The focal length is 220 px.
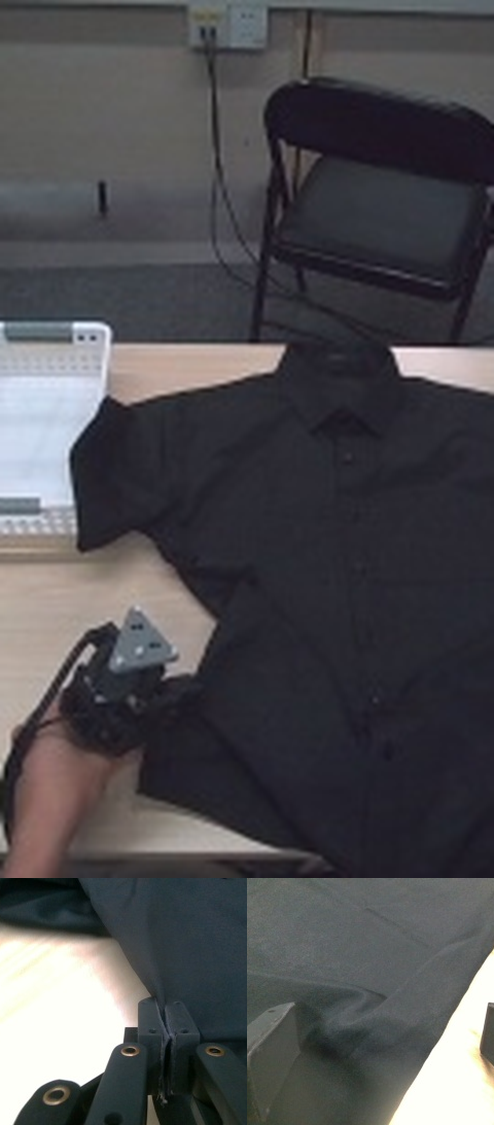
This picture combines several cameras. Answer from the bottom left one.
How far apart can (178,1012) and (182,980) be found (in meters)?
0.04

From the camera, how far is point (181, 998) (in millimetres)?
123

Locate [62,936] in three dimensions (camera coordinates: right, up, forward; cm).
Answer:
(-4.4, 4.7, 16.4)

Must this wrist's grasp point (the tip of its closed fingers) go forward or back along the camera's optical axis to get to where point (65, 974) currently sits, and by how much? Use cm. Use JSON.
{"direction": "forward", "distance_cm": 3.5}

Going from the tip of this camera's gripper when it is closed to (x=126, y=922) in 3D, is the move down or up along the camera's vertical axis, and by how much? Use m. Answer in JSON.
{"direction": "up", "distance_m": 0.059}

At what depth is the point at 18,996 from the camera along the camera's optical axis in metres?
0.14

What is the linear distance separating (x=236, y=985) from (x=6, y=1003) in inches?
5.47

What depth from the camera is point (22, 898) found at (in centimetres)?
17.1

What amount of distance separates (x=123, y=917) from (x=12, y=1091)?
0.393 ft

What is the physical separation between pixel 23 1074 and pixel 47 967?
2.65 inches

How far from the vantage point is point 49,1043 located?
0.412 feet

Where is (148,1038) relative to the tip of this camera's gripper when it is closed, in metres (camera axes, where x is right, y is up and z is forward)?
(-0.008, -0.006, -0.035)

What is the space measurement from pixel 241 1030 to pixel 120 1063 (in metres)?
0.08

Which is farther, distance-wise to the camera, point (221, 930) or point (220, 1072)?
point (221, 930)

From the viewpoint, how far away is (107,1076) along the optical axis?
0.06 m

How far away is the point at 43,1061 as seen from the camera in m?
0.12

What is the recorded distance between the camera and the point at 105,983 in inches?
5.70

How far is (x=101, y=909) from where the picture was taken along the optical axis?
152mm

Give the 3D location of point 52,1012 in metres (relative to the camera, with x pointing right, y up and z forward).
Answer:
(-0.041, -0.006, 0.134)

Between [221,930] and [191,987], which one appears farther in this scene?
[221,930]

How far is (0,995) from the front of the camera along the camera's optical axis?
139 mm

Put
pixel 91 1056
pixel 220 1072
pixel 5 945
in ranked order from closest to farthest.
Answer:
pixel 220 1072 → pixel 91 1056 → pixel 5 945

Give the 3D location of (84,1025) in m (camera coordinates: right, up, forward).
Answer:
(-0.022, -0.014, 0.131)

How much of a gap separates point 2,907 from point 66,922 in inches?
1.92

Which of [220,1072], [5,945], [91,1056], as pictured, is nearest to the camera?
[220,1072]

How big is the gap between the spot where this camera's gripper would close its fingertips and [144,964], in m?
0.03
